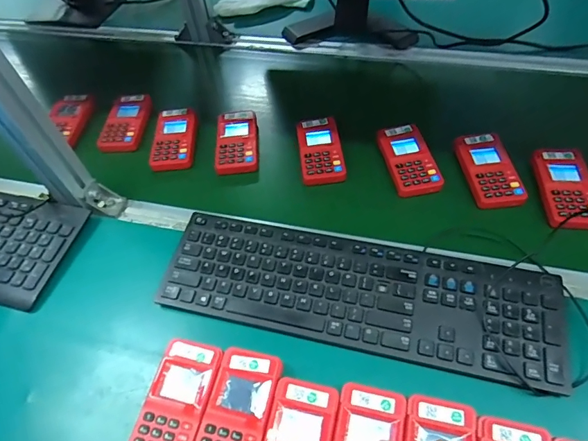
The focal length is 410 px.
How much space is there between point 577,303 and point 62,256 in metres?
0.60

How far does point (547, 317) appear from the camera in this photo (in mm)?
409

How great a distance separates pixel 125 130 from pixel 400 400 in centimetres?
55.8

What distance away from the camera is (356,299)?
443mm

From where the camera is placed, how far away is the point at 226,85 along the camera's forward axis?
851mm

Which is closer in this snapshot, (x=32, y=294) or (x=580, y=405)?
(x=580, y=405)

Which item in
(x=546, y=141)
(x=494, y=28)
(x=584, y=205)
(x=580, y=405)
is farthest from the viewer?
(x=546, y=141)

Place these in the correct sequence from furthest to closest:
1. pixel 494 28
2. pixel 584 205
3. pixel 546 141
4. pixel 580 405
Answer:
pixel 546 141, pixel 494 28, pixel 584 205, pixel 580 405

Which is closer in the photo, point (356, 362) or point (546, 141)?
point (356, 362)

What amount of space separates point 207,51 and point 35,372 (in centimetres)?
64.5

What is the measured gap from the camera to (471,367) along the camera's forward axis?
39.2 centimetres

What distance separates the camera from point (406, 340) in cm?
41.3

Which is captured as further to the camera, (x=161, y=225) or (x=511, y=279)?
(x=161, y=225)

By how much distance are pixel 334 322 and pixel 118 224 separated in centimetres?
32.4

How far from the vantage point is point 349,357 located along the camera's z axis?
44.3cm

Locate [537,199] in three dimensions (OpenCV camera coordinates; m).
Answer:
(0.318, -0.028, 0.525)

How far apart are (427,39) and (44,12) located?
843 mm

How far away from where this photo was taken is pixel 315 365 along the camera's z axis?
1.442 ft

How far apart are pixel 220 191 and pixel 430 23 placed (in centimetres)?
51.6

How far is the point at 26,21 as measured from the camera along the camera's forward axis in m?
0.93

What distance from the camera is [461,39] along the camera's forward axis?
0.70 m

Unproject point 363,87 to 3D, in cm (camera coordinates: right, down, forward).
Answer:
(16.2, -31.0, 93.8)

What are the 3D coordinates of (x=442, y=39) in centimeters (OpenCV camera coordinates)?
(26.6, -32.4, 72.1)
